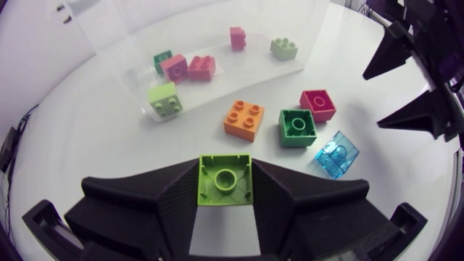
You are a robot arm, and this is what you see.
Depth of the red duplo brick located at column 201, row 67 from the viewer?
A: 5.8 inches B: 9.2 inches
A
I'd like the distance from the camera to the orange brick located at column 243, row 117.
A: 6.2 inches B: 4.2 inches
A
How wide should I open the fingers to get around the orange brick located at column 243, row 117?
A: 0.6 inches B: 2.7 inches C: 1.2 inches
C
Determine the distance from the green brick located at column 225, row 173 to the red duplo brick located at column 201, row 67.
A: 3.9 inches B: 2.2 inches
A
